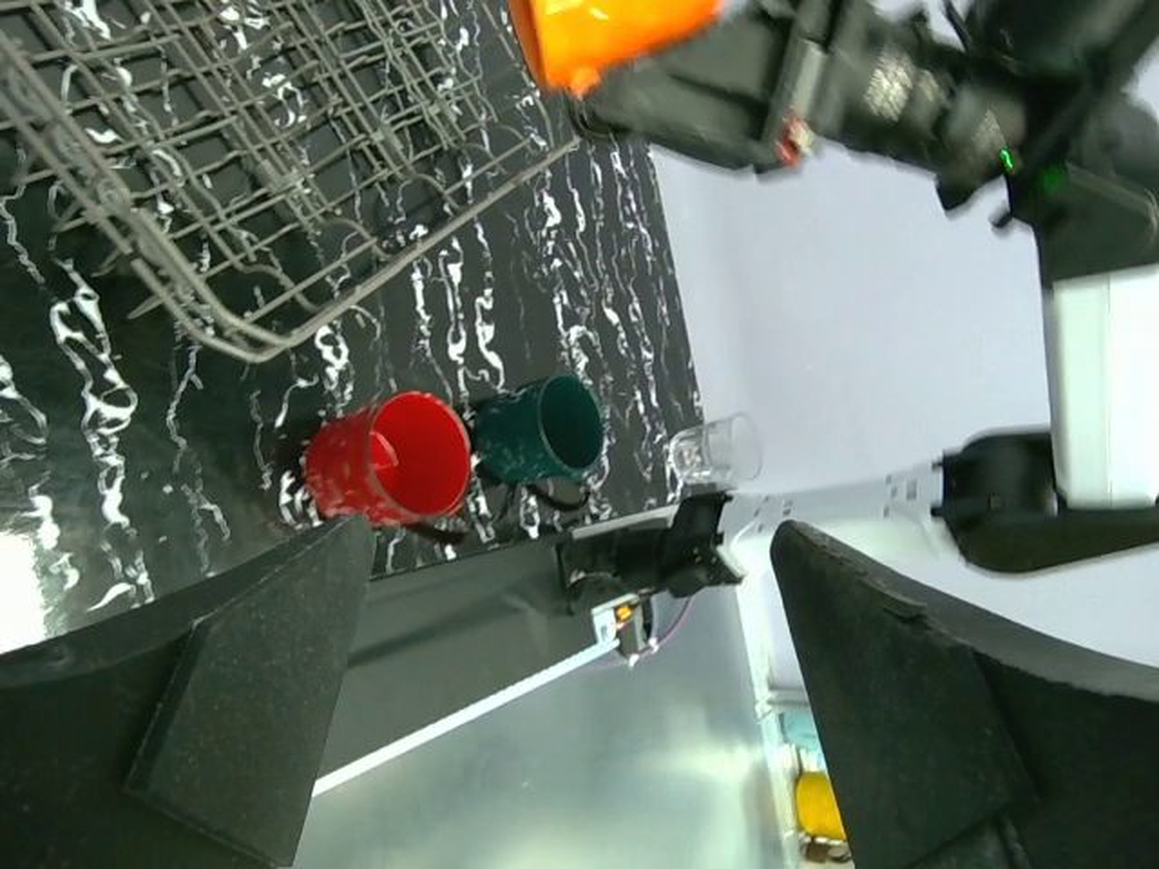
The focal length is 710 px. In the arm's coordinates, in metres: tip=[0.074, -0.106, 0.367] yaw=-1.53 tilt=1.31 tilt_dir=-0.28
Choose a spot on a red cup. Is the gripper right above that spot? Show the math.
Red cup: pixel (355, 471)
Spot straight below the gripper: (49, 597)
Offset right in the picture ≈ 0.135 m
Offset up in the picture ≈ 0.088 m
Picture right, in the arm's axes = (cos(yaw), sin(yaw)) = (cos(-1.53), sin(-1.53)) = (0.041, -0.999)
Picture up, in the arm's axes = (-sin(yaw), cos(yaw)) = (0.999, 0.041)
Move = offset right * picture right + offset up * picture up = 0.135 * (0.041, -0.999) + 0.088 * (0.999, 0.041) = (0.093, -0.131) m
Target = tip + move = (0.074, -0.106) + (0.093, -0.131) = (0.167, -0.237) m
Length of the move = sqrt(0.093^2 + (-0.131)^2) = 0.161 m
Lined up (within 0.02 m)? 0.161 >= 0.02, so no
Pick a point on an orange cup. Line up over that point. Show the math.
Orange cup: pixel (569, 37)
Spot straight below the gripper: (49, 597)
Offset right in the picture ≈ 0.057 m
Offset up in the picture ≈ 0.219 m
Picture right, in the arm's axes = (cos(yaw), sin(yaw)) = (cos(-1.53), sin(-1.53)) = (0.041, -0.999)
Picture up, in the arm's axes = (-sin(yaw), cos(yaw)) = (0.999, 0.041)
Move = offset right * picture right + offset up * picture up = 0.057 * (0.041, -0.999) + 0.219 * (0.999, 0.041) = (0.221, -0.048) m
Target = tip + move = (0.074, -0.106) + (0.221, -0.048) = (0.295, -0.154) m
Length of the move = sqrt(0.221^2 + (-0.048)^2) = 0.226 m
Lined up already (within 0.02 m)? 0.226 >= 0.02, so no
